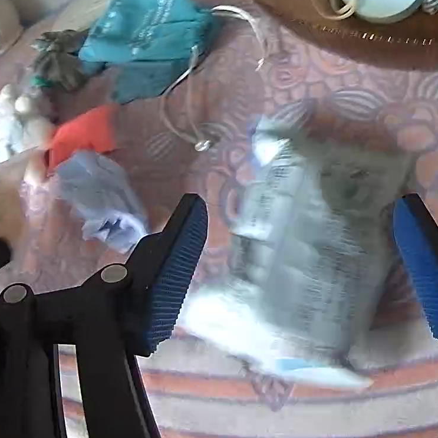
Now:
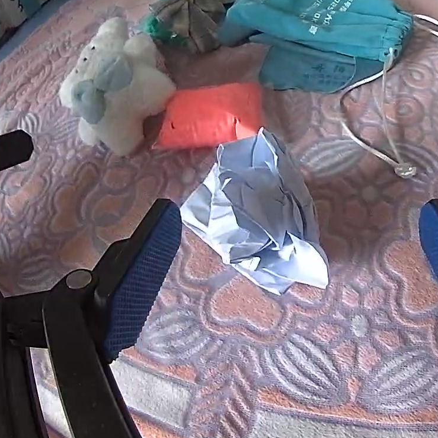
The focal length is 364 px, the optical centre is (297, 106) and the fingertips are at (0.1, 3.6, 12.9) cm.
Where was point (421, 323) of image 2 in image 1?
[218, 257]
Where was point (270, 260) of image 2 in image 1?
[114, 231]
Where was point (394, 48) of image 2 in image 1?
[195, 46]
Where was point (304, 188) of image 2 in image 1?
[121, 179]
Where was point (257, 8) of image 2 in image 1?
[100, 43]
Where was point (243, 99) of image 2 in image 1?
[97, 121]
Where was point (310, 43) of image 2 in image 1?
[141, 59]
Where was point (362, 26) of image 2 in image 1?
[171, 34]
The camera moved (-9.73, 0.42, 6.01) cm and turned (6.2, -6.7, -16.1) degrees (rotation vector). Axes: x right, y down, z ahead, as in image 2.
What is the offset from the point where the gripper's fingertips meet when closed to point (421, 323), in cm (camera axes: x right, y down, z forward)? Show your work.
In image 1: (218, 257)
Lens distortion: too large to triangulate
Depth by eye ≈ 12.2 cm
Right of the camera ≈ 5.0 cm
Down from the camera ≈ 8.8 cm
From the fingertips = (right, down, depth) - fingertips = (5.0, 8.8, 12.2) - (0.1, 3.6, 12.9) = (4.9, 5.2, -0.7) cm
Would closing now pinch that exact spot? no
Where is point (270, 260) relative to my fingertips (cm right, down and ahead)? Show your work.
In image 1: (114, 231)
Lens distortion: too large to triangulate
Depth by eye ≈ 13.4 cm
Right of the camera ≈ -1.1 cm
Down from the camera ≈ 6.1 cm
From the fingertips = (right, down, depth) - fingertips = (-1.1, 6.1, 13.4) - (0.1, 3.6, 12.9) = (-1.2, 2.5, 0.5) cm
Would closing now pinch that exact spot? no
